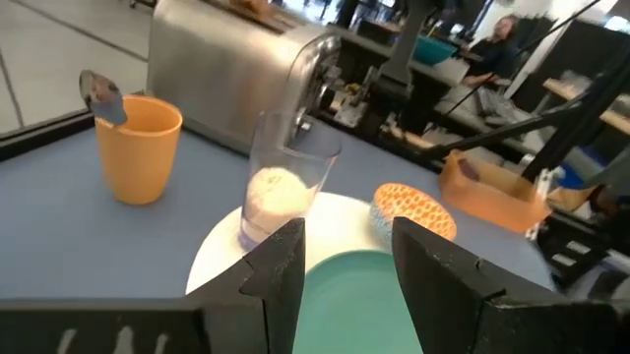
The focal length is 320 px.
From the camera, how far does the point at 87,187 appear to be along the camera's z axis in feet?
1.180

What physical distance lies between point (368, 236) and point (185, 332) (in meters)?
0.435

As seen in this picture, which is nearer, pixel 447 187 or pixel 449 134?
pixel 447 187

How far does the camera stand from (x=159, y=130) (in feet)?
1.192

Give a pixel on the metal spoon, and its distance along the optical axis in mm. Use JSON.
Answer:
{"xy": [101, 93], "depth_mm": 258}

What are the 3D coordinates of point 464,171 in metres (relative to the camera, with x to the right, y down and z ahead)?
(0.310, -0.018, 0.673)

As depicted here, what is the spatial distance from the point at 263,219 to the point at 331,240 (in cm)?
13.0

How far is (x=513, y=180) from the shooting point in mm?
691

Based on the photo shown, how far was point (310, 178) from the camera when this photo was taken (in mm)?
293

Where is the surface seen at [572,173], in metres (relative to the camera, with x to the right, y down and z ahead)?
(1.469, -0.037, 1.817)

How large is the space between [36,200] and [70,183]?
37 millimetres

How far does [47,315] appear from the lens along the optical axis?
35 millimetres

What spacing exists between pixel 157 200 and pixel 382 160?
45.2cm

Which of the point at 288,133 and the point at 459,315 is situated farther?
the point at 288,133

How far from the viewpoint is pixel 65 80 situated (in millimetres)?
2219

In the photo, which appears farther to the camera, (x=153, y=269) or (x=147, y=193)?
(x=147, y=193)

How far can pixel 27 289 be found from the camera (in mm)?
258

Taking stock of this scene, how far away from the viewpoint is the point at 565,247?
70.3cm
